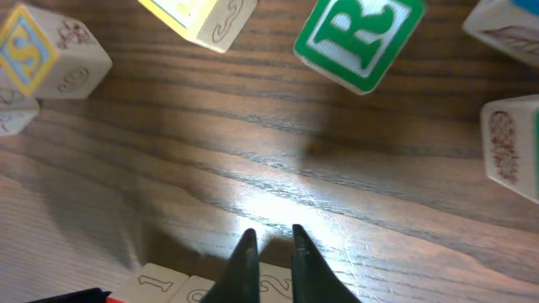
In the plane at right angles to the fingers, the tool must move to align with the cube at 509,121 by 0.078 meters to the right and 0.043 meters up.
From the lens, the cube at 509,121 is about 0.087 meters away.
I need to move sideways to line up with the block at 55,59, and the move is 0.092 meters to the left.
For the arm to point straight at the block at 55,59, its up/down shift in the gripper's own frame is 0.058 meters up.
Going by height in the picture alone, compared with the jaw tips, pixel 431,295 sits lower.
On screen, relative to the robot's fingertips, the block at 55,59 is higher.
